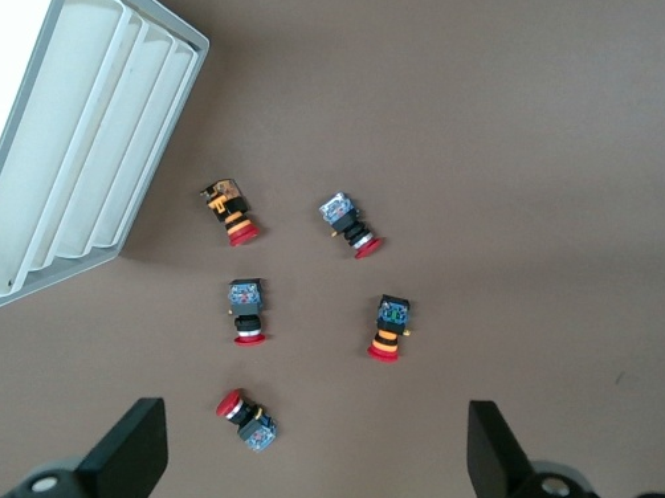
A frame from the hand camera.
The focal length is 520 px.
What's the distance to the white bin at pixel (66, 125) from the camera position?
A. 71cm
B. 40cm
B
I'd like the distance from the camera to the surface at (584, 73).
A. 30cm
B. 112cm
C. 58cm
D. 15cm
C
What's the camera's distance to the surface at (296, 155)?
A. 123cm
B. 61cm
B
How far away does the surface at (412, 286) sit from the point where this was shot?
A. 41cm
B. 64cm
B
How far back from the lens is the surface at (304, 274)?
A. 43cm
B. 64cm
B
